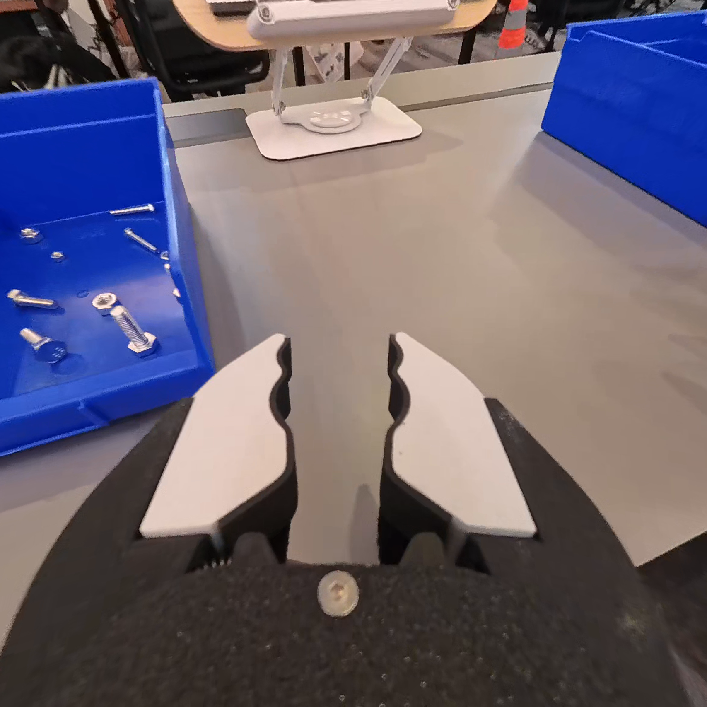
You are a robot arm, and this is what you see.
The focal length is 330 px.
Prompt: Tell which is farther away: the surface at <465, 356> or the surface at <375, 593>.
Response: The surface at <465, 356>.

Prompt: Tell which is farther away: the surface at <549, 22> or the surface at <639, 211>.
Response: The surface at <549, 22>.

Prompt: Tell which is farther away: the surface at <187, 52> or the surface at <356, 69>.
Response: The surface at <356, 69>.

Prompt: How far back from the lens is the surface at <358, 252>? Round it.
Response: 31 centimeters.

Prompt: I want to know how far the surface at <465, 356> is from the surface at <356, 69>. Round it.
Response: 374 centimeters.

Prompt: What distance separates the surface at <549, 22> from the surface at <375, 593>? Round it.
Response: 347 centimeters.

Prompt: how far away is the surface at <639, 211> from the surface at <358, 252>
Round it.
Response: 30 centimeters.

